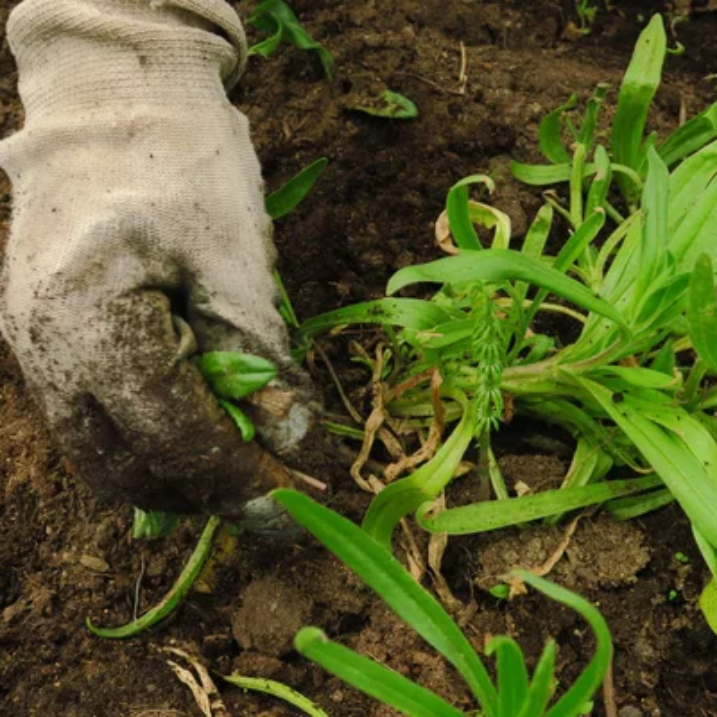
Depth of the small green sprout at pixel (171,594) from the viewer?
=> around 0.400 m
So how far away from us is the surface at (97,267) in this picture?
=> around 0.363 m
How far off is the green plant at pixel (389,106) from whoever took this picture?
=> around 0.488 m
